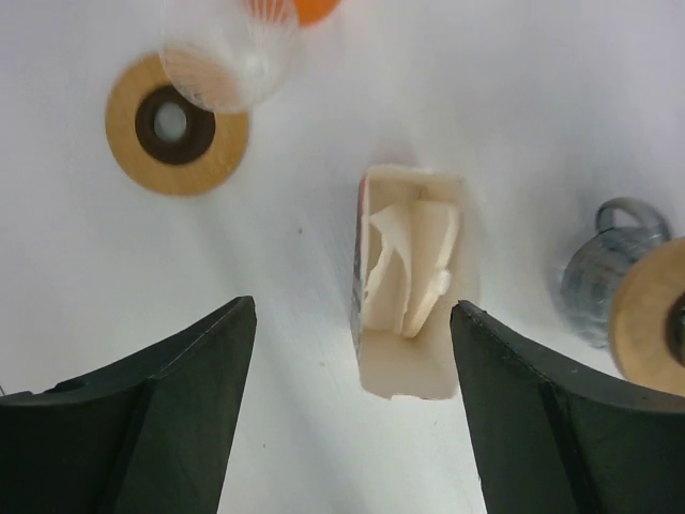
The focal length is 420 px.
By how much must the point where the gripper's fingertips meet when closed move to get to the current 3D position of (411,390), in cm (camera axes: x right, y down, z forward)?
(3.7, 6.1, 10.2)

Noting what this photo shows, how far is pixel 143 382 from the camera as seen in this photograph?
0.076 meters

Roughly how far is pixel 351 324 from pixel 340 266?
0.178 feet

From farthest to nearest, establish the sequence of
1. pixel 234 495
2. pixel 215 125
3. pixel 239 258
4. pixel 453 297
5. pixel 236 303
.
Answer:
1. pixel 234 495
2. pixel 239 258
3. pixel 215 125
4. pixel 453 297
5. pixel 236 303

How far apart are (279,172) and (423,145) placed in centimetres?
12.6

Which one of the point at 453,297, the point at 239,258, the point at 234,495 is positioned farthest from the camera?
the point at 234,495

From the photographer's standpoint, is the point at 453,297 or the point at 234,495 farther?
the point at 234,495

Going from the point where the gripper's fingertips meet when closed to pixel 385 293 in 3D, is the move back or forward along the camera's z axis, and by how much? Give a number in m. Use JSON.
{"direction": "forward", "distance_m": 0.126}

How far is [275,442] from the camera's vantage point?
39.4cm

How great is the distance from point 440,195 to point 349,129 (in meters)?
0.144

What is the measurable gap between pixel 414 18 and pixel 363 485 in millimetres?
422

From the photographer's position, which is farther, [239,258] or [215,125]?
[239,258]

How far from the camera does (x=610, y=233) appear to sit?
13.50 inches

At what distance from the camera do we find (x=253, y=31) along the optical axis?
0.350m

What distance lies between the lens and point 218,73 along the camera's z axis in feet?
1.113

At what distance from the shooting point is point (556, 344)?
1.231 ft

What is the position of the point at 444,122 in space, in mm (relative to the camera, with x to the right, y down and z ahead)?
(82, -115, 355)

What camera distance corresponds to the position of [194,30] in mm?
313

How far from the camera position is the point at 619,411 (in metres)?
0.055

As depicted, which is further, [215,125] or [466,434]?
[466,434]

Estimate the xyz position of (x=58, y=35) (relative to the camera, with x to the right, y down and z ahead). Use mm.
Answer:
(-248, -190, 354)

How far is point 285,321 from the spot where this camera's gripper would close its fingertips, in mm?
241

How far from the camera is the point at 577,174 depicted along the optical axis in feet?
1.172

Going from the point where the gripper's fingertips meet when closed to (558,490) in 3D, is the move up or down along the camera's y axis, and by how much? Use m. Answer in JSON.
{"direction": "down", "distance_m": 0.022}

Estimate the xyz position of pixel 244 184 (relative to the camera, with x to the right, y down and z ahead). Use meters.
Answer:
(-0.090, -0.064, 0.366)

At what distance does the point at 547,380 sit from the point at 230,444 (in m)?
0.090

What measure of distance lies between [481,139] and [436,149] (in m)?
0.039
